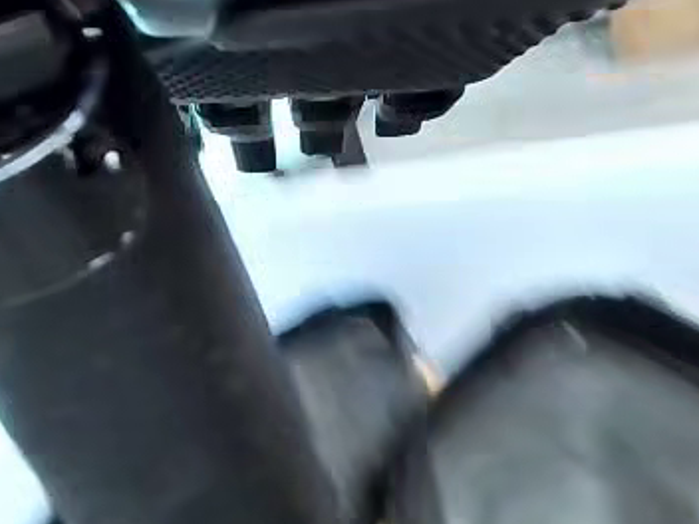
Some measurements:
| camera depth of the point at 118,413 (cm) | 5.6 |
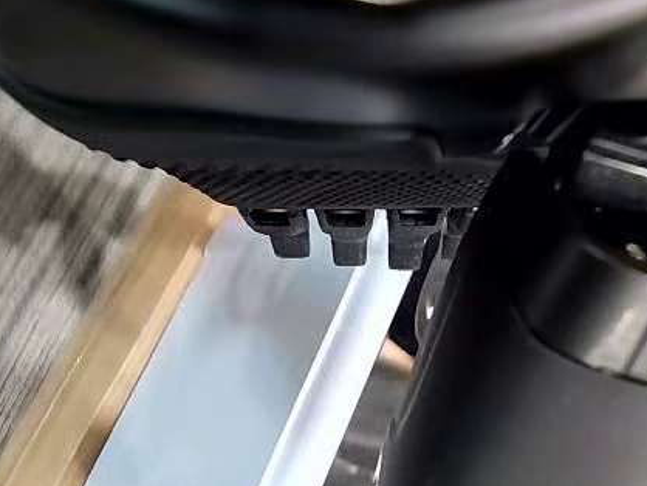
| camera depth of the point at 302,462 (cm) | 23.9 |
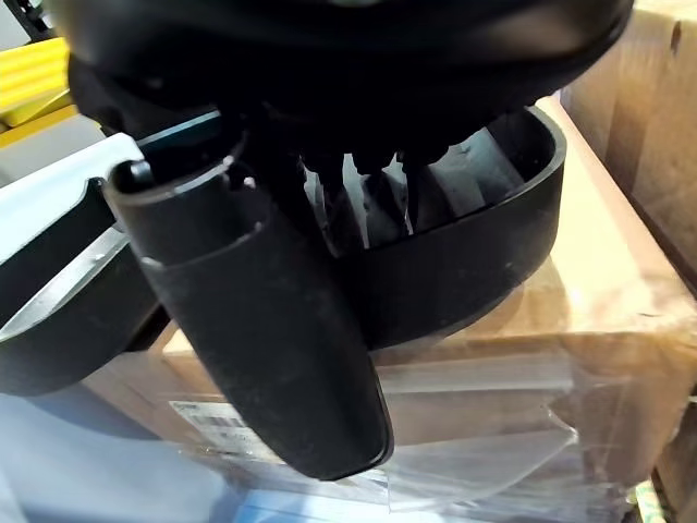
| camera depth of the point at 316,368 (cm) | 6.9 |
